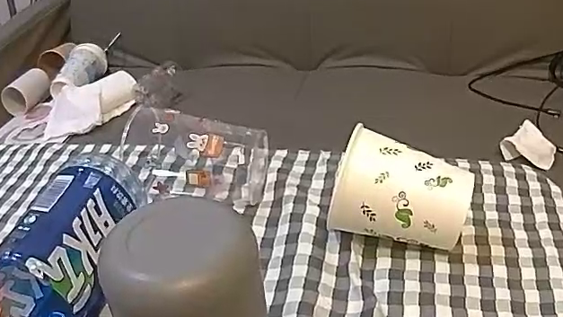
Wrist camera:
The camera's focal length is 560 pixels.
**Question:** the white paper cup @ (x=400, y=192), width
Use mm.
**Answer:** Somewhere near 57 mm.

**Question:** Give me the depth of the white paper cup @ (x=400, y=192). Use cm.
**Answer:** It's 33.1 cm away.

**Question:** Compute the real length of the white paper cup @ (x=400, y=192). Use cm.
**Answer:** around 8.2 cm

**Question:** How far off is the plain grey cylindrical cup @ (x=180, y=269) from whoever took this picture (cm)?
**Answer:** 20.5 cm or so.

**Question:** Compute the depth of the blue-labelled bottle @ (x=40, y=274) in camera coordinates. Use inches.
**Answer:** Somewhere near 10.4 in.

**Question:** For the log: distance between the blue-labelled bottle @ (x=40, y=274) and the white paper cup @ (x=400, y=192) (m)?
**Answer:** It comes to 0.211 m.

